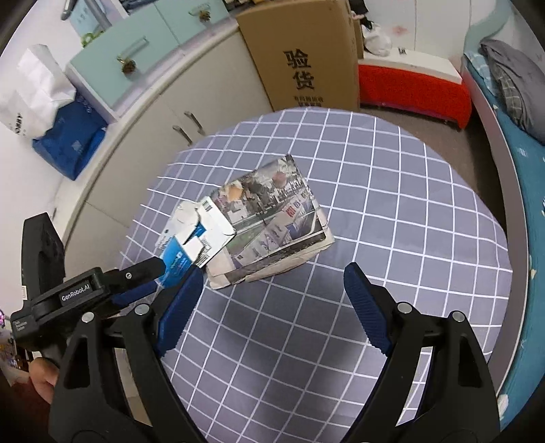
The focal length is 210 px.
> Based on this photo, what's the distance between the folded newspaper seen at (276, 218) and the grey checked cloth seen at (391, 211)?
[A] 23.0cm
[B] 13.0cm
B
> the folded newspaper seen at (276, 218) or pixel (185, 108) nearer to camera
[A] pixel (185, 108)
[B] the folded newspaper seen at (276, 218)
B
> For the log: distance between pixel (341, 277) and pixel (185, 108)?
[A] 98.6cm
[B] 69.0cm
B
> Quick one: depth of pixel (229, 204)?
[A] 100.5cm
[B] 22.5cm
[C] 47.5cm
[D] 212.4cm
B
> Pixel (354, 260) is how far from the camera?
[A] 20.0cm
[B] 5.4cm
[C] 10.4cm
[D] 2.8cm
A
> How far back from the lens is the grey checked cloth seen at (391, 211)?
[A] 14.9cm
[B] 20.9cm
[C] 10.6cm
B
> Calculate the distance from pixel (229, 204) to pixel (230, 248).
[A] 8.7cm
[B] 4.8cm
B
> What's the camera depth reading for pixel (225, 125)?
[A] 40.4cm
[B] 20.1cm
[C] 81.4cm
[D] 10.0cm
C
